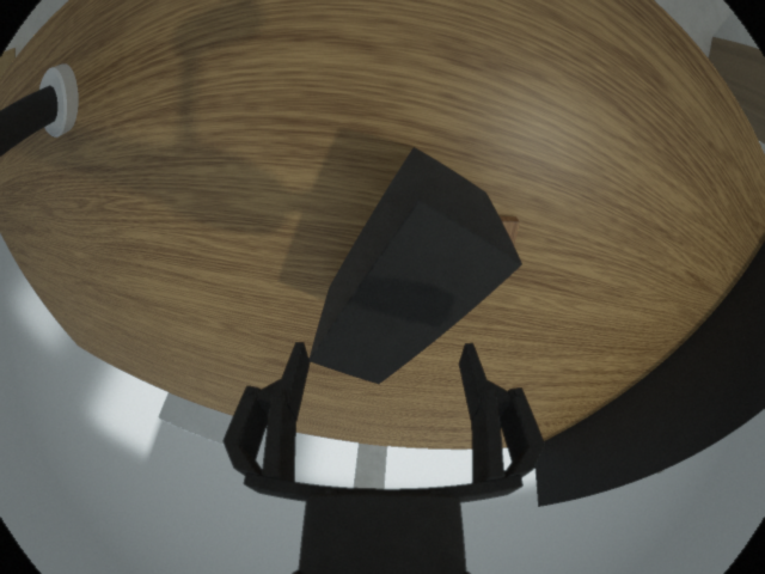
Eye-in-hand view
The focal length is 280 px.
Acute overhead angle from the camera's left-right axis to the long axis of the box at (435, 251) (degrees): 62
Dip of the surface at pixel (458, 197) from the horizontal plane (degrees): 90
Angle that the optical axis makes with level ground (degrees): 46
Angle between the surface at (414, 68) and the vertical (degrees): 90
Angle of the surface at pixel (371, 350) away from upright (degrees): 90
